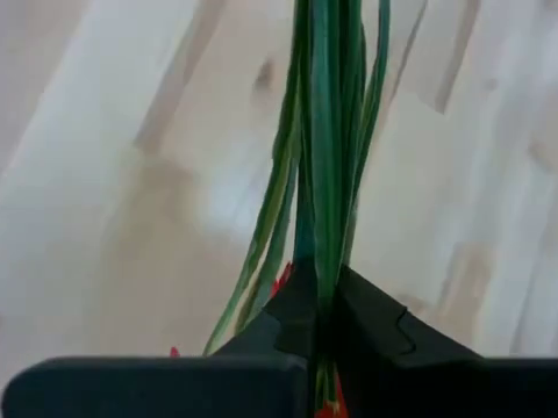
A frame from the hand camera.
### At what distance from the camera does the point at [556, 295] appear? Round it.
30 cm

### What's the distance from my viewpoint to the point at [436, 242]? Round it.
26 cm

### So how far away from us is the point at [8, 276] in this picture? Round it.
17 cm

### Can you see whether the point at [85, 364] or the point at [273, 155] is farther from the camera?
the point at [273, 155]

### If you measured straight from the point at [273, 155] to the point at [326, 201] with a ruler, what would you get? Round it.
12 cm

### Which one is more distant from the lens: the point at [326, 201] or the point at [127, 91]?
the point at [127, 91]

